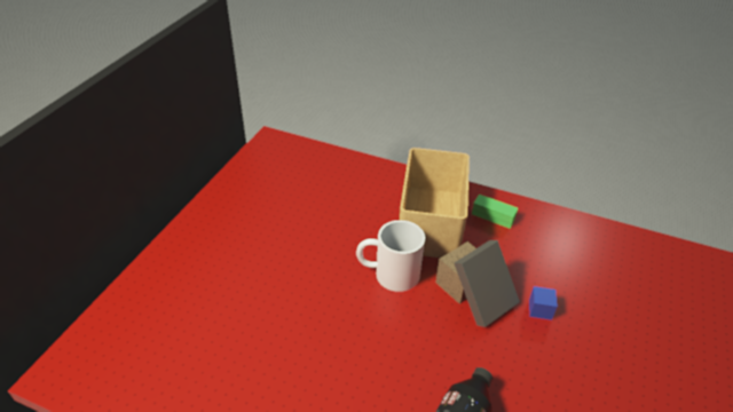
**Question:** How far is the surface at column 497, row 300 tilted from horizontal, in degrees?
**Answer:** 52°

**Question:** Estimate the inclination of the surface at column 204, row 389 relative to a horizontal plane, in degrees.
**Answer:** 0°

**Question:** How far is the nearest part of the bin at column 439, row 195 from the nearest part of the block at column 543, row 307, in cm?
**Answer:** 15.0 centimeters

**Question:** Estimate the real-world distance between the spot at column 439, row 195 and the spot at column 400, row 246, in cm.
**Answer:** 20.6 centimeters

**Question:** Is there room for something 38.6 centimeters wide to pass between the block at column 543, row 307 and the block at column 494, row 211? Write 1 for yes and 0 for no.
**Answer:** 0

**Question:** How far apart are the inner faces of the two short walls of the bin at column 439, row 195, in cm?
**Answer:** 18.5 centimeters

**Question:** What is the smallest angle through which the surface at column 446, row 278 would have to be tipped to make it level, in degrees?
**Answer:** 90°

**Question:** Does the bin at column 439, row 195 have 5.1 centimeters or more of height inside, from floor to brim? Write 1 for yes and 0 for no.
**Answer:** 1

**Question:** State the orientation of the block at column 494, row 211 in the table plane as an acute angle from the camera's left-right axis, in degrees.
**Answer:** 29°

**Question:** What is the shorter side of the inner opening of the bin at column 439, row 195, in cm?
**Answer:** 11.1 centimeters

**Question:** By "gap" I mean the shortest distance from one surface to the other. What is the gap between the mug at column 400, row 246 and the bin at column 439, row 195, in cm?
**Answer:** 1.5 centimeters

